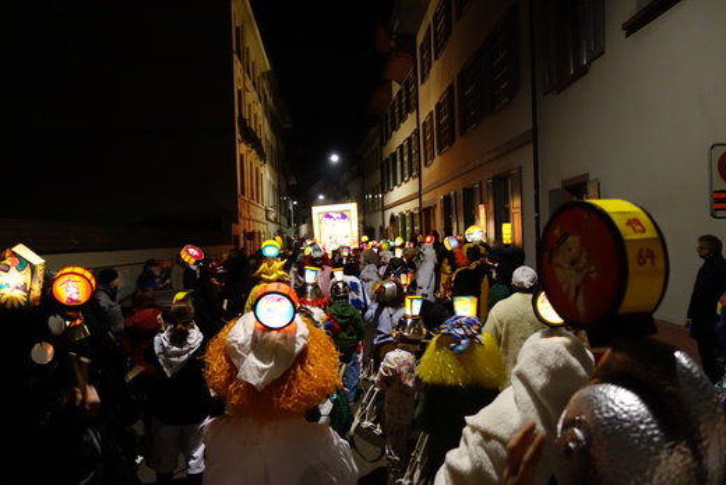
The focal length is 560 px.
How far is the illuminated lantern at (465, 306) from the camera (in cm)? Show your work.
Edge pixels: (452, 306), (477, 306)
Physical size ~ 14.6 cm
Apparent size = 477 - 452 = 25 px
Depth = focal length * physical size / apparent size = 560 * 14.6 / 25 = 327.0 cm
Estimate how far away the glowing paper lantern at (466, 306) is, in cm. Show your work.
Edge pixels: (452, 306), (477, 306)
Physical size ~ 14.6 cm
Apparent size = 477 - 452 = 25 px
Depth = focal length * physical size / apparent size = 560 * 14.6 / 25 = 327.0 cm
